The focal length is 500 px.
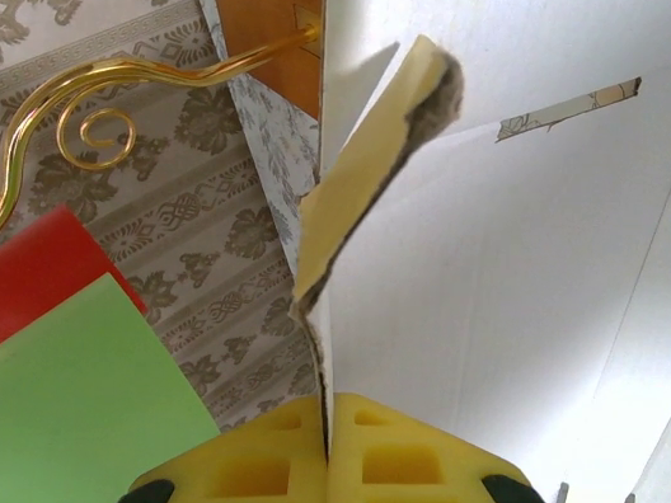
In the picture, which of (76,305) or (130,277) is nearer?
(76,305)

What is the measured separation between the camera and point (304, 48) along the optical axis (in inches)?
11.13

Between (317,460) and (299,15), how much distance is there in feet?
0.84

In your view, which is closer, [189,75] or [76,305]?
[76,305]

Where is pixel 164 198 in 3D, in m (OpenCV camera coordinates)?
(-0.163, -0.050, 0.468)

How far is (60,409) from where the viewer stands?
16.2 centimetres

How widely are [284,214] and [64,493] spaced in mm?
364

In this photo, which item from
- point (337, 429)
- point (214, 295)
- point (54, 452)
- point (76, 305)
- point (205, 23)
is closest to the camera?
point (337, 429)

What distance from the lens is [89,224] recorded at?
17.03 inches

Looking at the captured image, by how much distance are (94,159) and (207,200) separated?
11.8 cm

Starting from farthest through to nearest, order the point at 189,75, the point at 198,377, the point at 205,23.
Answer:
the point at 198,377, the point at 205,23, the point at 189,75

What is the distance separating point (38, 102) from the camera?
0.20m

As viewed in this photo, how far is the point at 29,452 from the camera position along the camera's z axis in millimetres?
159

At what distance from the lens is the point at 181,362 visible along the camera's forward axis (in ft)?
1.87

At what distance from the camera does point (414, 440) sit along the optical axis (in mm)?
74

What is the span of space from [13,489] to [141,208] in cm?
32.9

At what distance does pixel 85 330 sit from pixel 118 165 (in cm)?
29.1

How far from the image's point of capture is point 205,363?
0.60m

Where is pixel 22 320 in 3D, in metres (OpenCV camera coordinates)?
(-0.165, 0.037, 0.256)

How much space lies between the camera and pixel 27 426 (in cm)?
16.0

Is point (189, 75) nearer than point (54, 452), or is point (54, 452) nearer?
point (54, 452)

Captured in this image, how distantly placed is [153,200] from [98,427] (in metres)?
0.33

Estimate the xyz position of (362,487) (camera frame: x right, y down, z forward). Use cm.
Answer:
(0.3, 2.9, 6.3)
